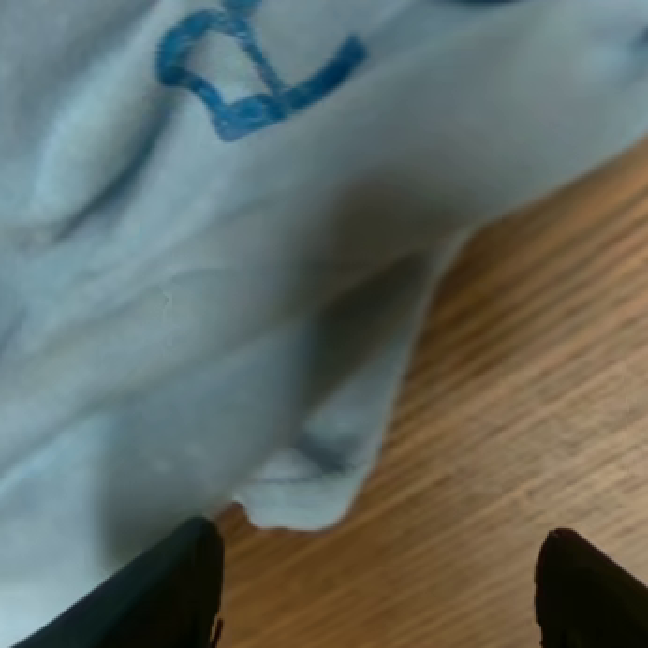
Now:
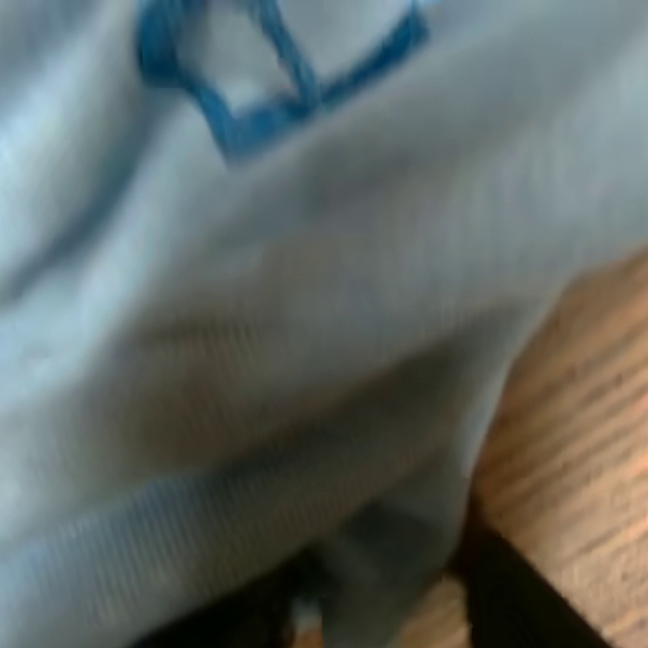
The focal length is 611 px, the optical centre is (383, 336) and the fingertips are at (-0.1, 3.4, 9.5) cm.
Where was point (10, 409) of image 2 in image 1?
[67, 318]
